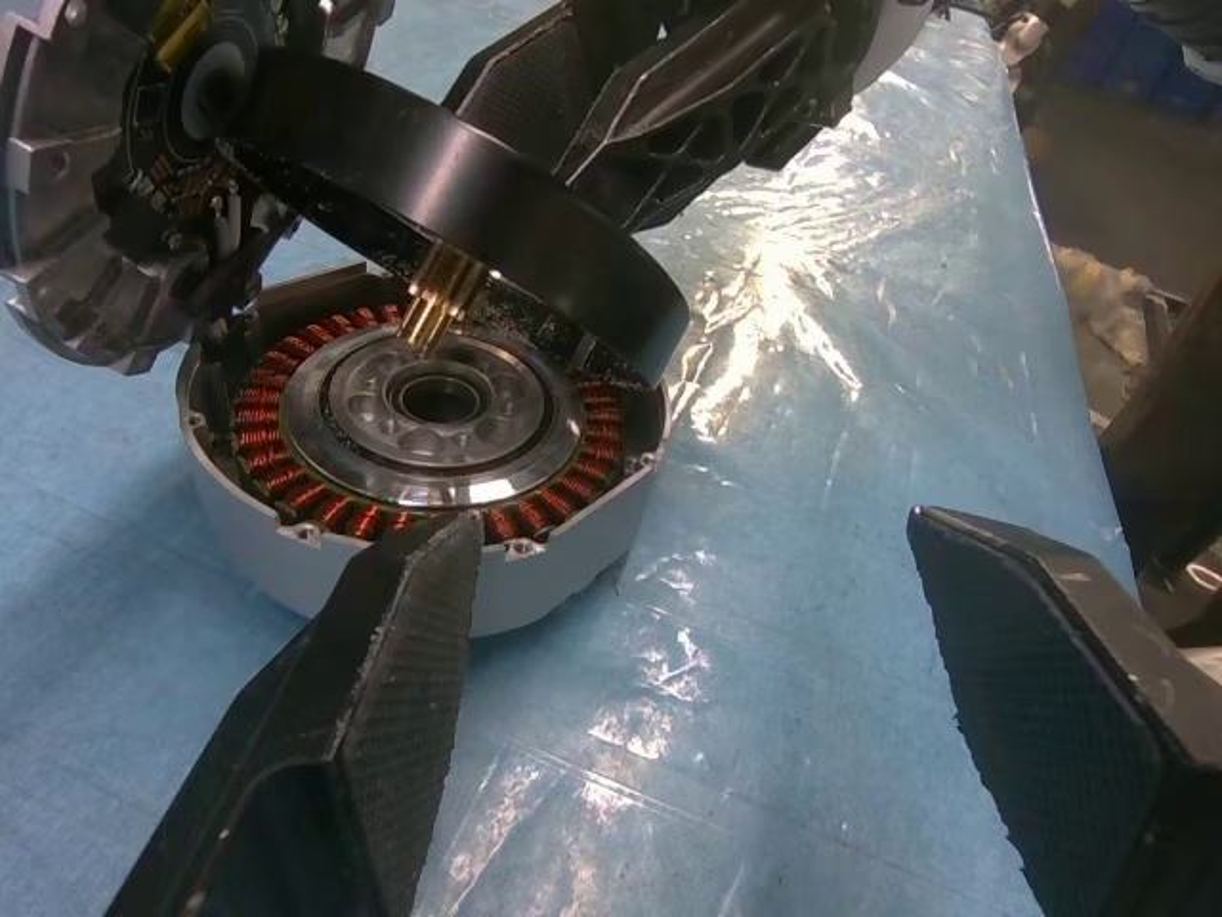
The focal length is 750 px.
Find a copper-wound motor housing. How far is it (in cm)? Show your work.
Pixel: (333, 438)
Edge pixels: (180, 404), (640, 517)
Size in pixels = sqrt((640 - 180)**2 + (517 - 404)**2) = 474 px
True size ~ 8.0 cm
Depth = focal length * true size / size in pixels = 750 * 8.0 / 474 = 12.7 cm
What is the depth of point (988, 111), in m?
0.460
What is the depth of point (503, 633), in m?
0.142
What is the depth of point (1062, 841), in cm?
6.8
